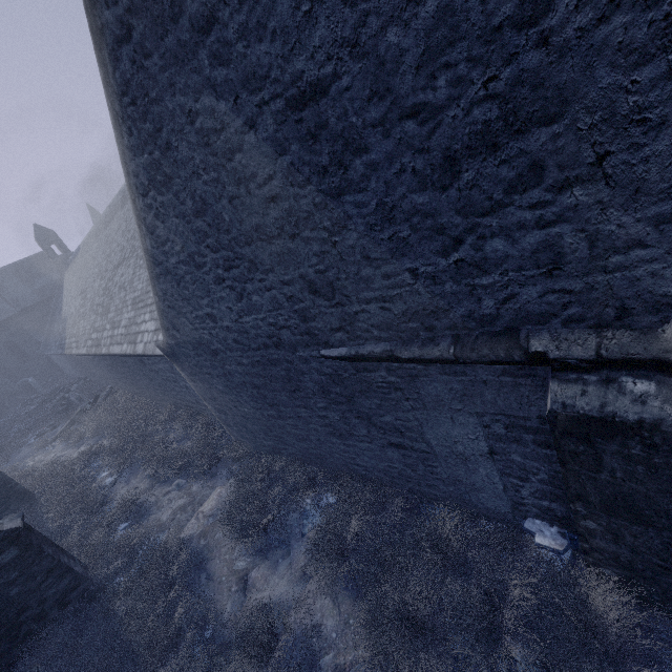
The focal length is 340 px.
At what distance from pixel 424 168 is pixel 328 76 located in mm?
881

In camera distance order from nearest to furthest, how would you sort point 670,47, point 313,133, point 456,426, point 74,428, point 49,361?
point 670,47, point 313,133, point 456,426, point 74,428, point 49,361

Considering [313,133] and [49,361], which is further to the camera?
[49,361]

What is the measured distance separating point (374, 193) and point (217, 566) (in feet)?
20.7

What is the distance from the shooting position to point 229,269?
4070mm

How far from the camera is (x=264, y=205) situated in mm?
3178

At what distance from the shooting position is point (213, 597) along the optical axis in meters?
5.19

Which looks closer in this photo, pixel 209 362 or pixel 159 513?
pixel 209 362

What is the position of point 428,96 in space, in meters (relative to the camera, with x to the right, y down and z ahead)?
(0.55, -1.42, 1.99)

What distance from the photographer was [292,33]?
2.18 m

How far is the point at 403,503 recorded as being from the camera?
482 centimetres

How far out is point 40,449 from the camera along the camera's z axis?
15.9m

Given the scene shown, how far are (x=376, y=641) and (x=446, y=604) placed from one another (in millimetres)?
909

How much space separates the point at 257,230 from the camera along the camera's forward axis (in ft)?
11.2

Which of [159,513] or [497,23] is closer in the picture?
[497,23]

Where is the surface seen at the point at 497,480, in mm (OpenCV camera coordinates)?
(1811, 1622, 3775)

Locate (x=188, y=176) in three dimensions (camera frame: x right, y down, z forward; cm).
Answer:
(-154, -166, 350)

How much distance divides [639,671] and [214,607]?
5.05 metres

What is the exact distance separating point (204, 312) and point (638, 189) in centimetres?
487

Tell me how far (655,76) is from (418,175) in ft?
3.84

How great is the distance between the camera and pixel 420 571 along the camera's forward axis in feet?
12.5

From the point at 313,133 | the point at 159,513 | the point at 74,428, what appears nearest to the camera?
the point at 313,133

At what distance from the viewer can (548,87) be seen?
167cm
